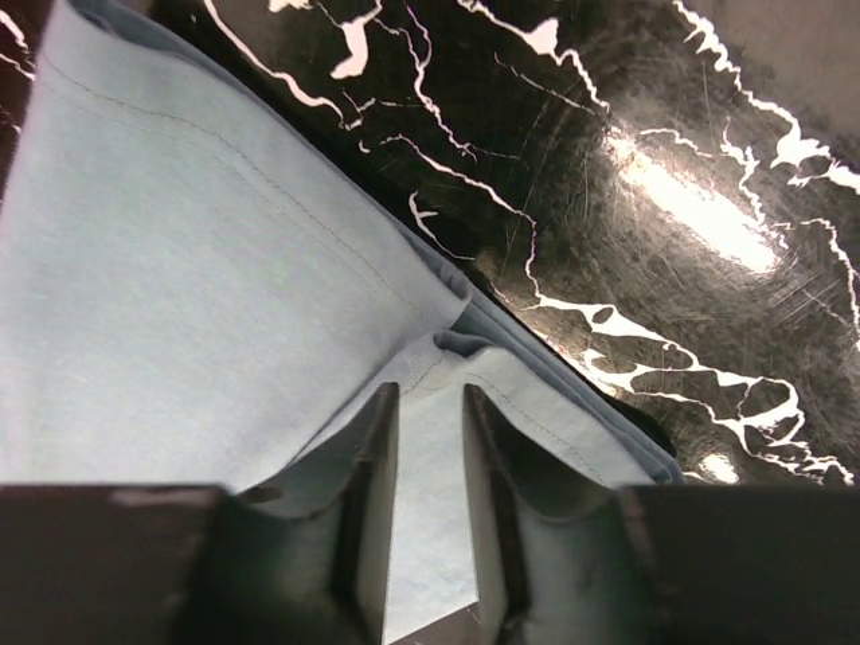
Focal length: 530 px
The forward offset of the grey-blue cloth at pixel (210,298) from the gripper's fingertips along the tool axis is 4.7 cm.
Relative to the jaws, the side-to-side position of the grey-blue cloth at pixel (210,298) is 7.8 cm to the left.
